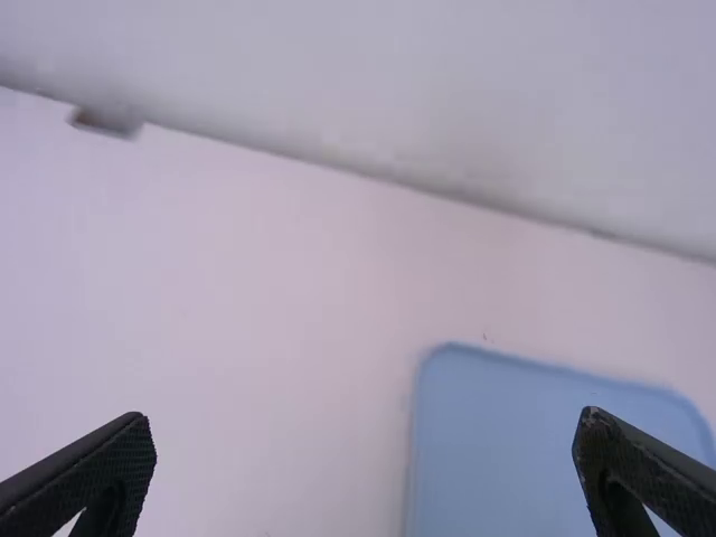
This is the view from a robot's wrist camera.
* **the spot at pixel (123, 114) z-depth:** 19 inches.
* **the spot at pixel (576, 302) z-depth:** 18 inches.
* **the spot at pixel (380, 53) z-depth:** 15 inches.
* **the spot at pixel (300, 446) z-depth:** 13 inches.
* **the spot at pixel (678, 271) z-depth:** 20 inches.
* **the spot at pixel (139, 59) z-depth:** 17 inches.
